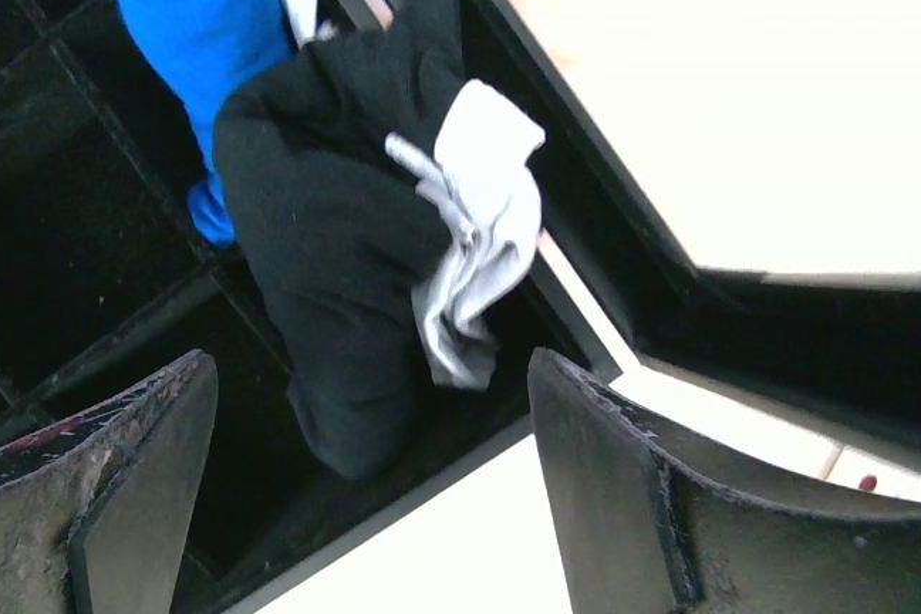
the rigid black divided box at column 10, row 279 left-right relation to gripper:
left
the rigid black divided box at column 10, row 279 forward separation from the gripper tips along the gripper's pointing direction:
6 centimeters
